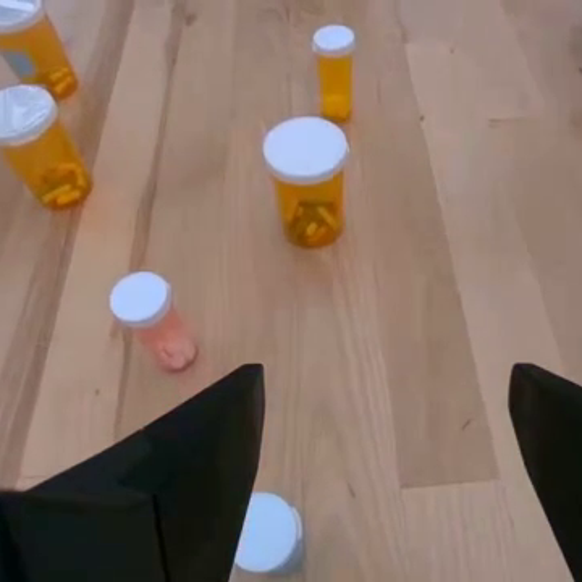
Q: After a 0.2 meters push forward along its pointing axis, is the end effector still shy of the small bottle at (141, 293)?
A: Nope.
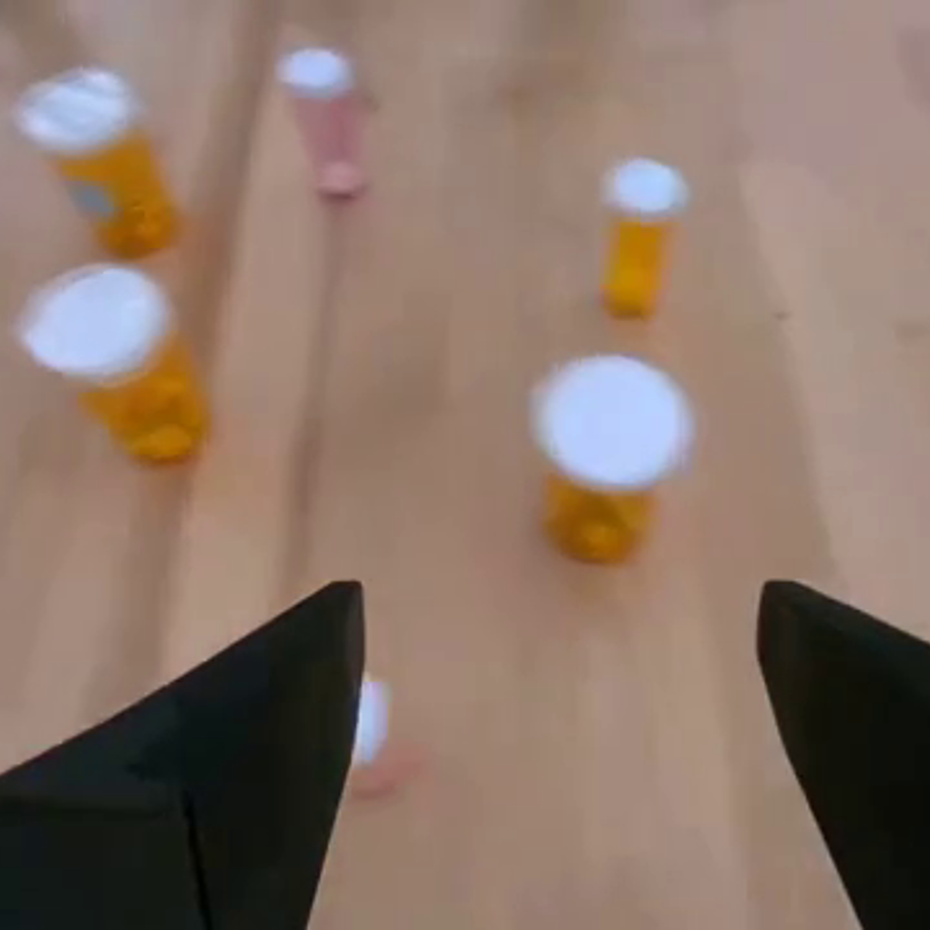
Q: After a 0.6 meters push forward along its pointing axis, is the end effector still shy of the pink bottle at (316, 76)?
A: Nope.
